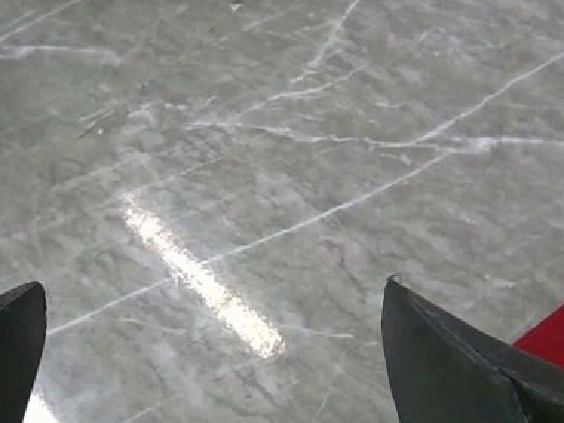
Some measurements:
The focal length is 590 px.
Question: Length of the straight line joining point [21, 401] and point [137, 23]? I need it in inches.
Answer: 16.9 in

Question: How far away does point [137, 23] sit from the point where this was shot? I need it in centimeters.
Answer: 49.8 cm

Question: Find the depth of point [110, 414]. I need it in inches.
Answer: 13.7 in

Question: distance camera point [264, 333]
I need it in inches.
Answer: 14.5 in

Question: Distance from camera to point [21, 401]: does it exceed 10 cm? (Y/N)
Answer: Y

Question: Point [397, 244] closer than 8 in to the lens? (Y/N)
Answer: N

